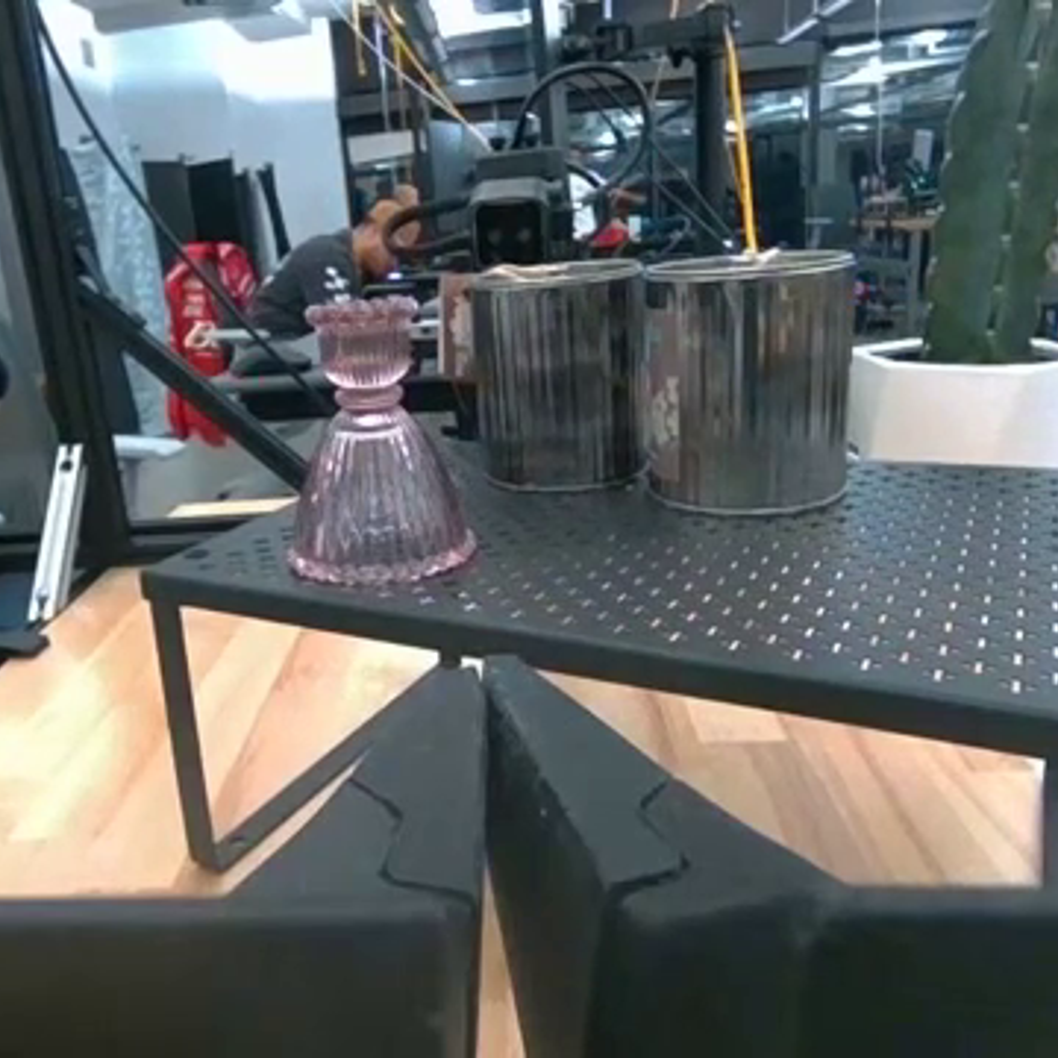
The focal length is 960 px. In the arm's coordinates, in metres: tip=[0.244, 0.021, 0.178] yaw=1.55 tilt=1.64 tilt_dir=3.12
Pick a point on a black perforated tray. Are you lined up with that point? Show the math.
Black perforated tray: at (965, 612)
Spot straight below the gripper: below the image
Gap right in the image: about 0.142 m
Gap up in the image: about 0.145 m
Image right, in the arm's axes = (cos(yaw), sin(yaw)) = (cos(1.55), sin(1.55)) = (0.021, 1.000)
Image up, in the arm's axes = (-sin(yaw), cos(yaw)) = (-1.000, 0.021)
Move = gap right * image right + gap up * image up = 0.142 * (0.021, 1.000) + 0.145 * (-1.000, 0.021) = (-0.142, 0.145) m
Target = tip + move = (0.244, 0.021) + (-0.142, 0.145) = (0.102, 0.166) m
Length of the move = sqrt((-0.142)^2 + 0.145^2) = 0.203 m
Lined up (within 0.02 m)? 0.203 >= 0.02, so no
